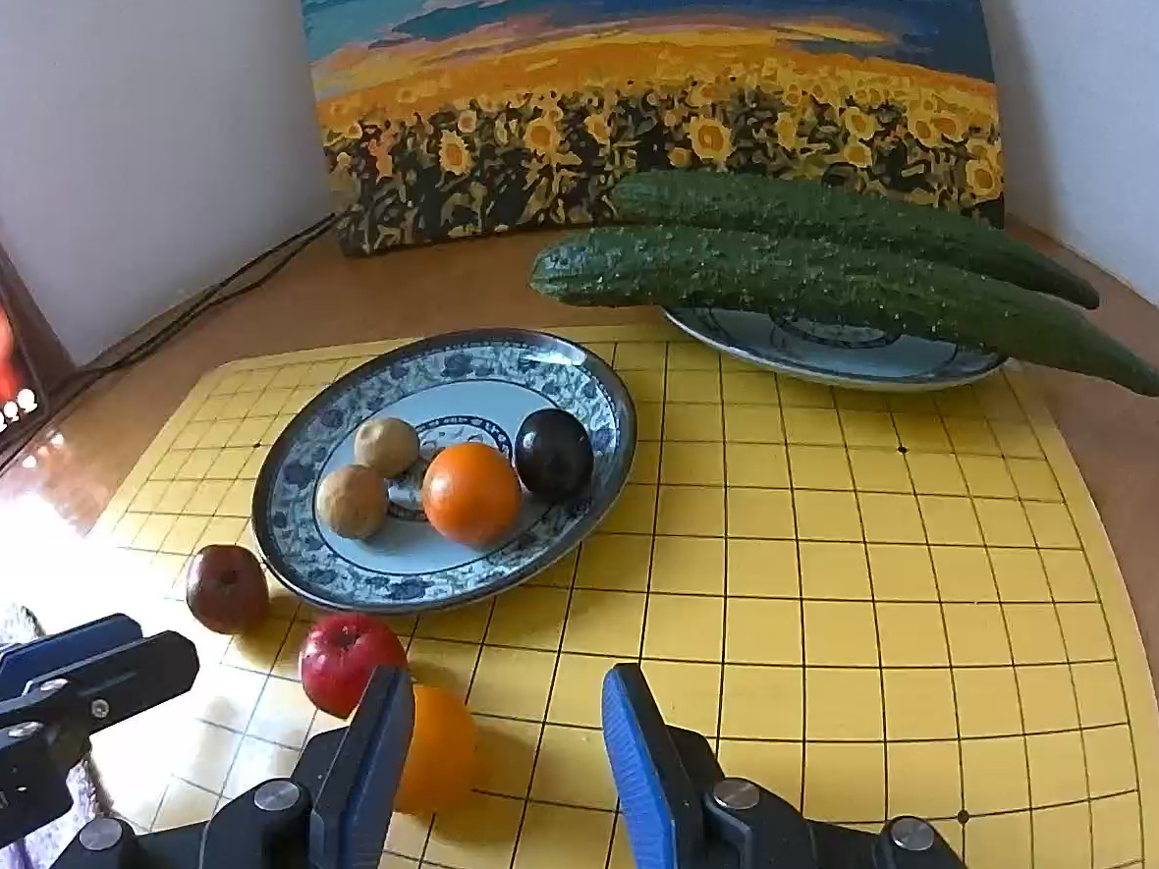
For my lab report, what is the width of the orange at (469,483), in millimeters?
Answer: Roughly 31 mm.
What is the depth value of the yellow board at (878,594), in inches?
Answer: Estimated at 6 in.
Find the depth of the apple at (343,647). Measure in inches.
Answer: Somewhere near 6 in.
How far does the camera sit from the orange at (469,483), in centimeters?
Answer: 18 cm or so.
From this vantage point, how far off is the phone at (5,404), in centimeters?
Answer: 39 cm or so.
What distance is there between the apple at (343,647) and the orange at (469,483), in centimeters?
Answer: That's roughly 6 cm.
